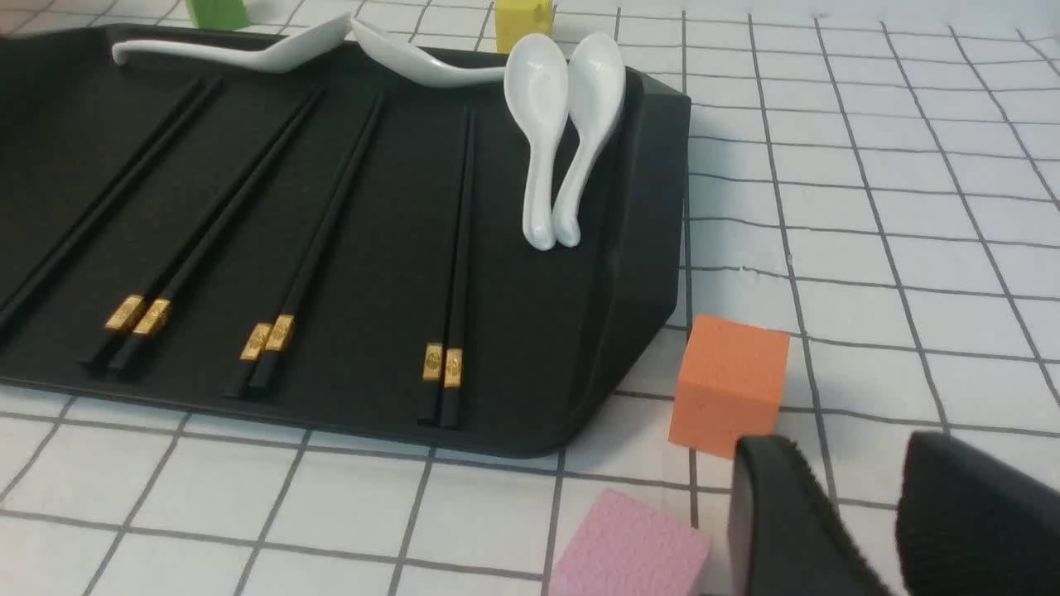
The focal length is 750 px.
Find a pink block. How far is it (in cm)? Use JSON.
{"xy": [629, 547], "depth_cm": 22.9}
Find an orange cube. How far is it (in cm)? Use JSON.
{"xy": [729, 386], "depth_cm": 26.2}
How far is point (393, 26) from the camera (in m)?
0.595
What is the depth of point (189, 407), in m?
0.304
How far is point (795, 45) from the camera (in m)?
0.553
